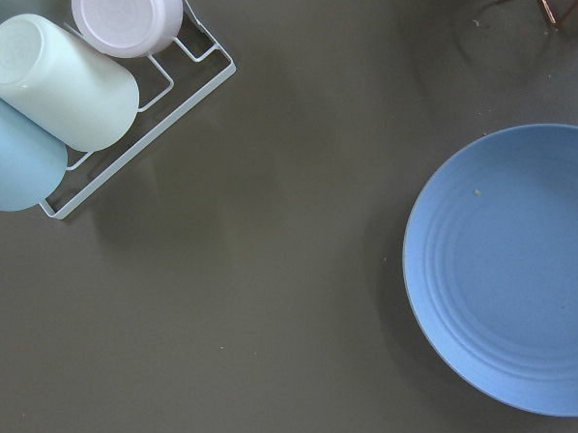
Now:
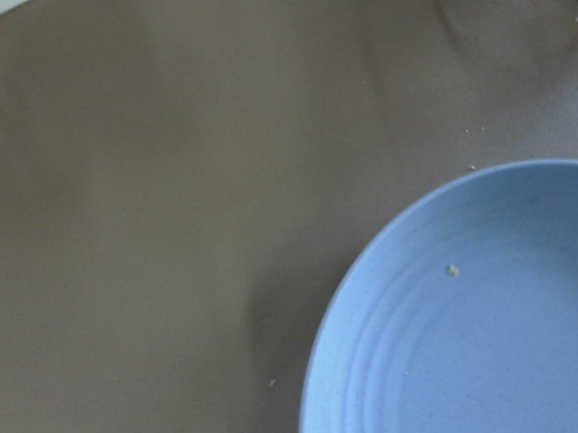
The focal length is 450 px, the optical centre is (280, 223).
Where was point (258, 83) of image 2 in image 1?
[357, 104]
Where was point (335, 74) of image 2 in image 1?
[399, 92]
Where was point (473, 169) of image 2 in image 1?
[484, 135]
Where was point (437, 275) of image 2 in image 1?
[468, 196]
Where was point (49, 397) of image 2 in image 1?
[276, 277]
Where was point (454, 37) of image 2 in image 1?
[468, 58]
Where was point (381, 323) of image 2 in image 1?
[439, 223]
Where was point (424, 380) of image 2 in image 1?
[466, 250]
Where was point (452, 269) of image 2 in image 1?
[476, 191]
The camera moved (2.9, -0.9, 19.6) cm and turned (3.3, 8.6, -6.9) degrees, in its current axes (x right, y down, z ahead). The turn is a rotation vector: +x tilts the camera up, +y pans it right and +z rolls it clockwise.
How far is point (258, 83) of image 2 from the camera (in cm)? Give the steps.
Same point in image 1: (357, 104)
Lens distortion: small
Corrected for the turn = (357, 104) rotated by (-3.3, -8.6, 6.9) degrees = (300, 139)
Disparity in y = 139 - 83 = 56 px
Pixels from centre = 139 - 223 = -84 px
Depth = (focal length * move down - pixels from centre * move ahead) / disparity = (450 * (-0.9) - (-84) * 19.6) / 56 = (-405 - (-1646.4)) / 56 = 1241.4 / 56 = 22.2 cm
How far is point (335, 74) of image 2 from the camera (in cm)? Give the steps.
Same point in image 1: (399, 92)
Lens distortion: small
Corrected for the turn = (399, 92) rotated by (-3.3, -8.6, 6.9) degrees = (341, 134)
Disparity in y = 134 - 74 = 60 px
Pixels from centre = 134 - 223 = -89 px
Depth = (focal length * move down - pixels from centre * move ahead) / disparity = (450 * (-0.9) - (-89) * 19.6) / 60 = (-405 - (-1744.4)) / 60 = 1339.4 / 60 = 22.3 cm
